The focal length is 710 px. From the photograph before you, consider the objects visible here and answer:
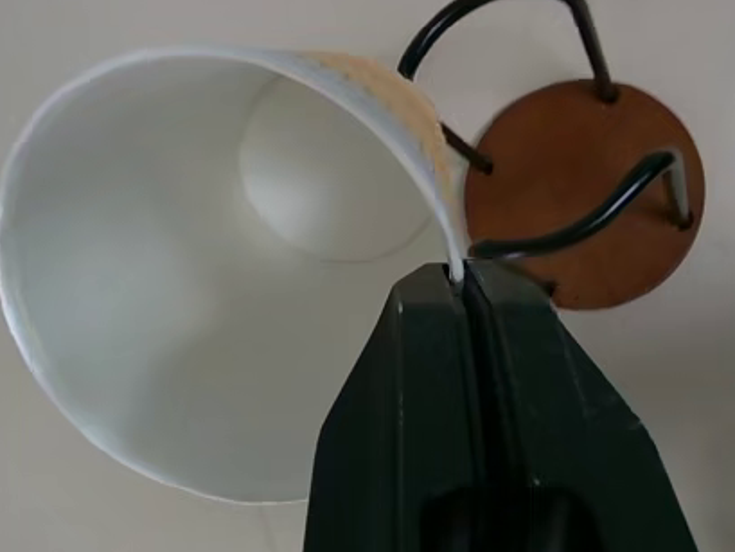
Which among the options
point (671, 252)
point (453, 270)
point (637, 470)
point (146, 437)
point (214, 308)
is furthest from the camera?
point (671, 252)

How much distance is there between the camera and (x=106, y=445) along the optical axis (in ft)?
0.360

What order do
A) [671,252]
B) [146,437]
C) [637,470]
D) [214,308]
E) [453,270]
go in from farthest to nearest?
[671,252] > [214,308] > [146,437] > [453,270] > [637,470]

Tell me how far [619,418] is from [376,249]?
0.374ft

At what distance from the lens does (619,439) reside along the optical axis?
0.206 feet

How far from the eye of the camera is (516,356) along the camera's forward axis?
0.226 ft

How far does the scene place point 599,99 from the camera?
1.026ft

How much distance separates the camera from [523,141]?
327 mm

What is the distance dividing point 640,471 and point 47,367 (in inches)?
3.39

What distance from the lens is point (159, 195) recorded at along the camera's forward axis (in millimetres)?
136

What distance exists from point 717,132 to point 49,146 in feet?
0.946

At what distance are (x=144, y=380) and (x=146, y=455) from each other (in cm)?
1.6

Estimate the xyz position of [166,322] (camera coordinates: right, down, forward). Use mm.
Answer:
(-40, 9, 140)

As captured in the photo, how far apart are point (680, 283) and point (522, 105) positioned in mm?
108

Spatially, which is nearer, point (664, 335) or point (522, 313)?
point (522, 313)

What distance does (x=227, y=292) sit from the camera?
163 millimetres

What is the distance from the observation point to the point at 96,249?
0.115 m

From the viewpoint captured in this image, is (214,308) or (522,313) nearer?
(522,313)

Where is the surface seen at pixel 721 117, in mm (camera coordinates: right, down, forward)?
(154, -69, 299)

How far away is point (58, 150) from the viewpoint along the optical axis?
0.093 metres

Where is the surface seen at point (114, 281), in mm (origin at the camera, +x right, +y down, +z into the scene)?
(-45, 1, 126)

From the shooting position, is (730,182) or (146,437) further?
(730,182)
